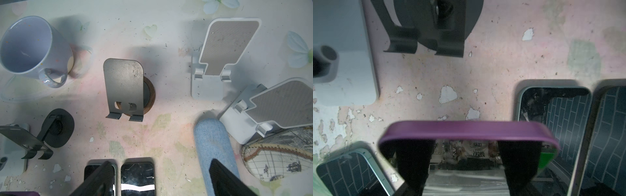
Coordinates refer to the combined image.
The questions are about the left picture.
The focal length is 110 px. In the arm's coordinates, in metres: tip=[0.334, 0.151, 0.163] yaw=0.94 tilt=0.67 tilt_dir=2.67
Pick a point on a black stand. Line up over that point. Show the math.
Black stand: at (57, 129)
Spot straight below the gripper: (166, 141)
Offset right in the image ≈ -0.258 m
Offset up in the image ≈ 0.024 m
Image right, in the arm's axes = (cos(yaw), sin(yaw)) = (cos(0.94), sin(0.94)) = (0.590, 0.808)
Image up, in the arm's axes = (-sin(yaw), cos(yaw)) = (-0.808, 0.590)
Move = offset right × image right + offset up × image up = -0.258 × (0.590, 0.808) + 0.024 × (-0.808, 0.590) = (-0.172, -0.194) m
New position = tip + move = (0.334, 0.151) + (-0.172, -0.194) = (0.162, -0.043) m
Length of the move = √((-0.172)² + (-0.194)²) = 0.259 m
Lined up before the move (within 0.02 m)? 0.259 ≥ 0.02, so no
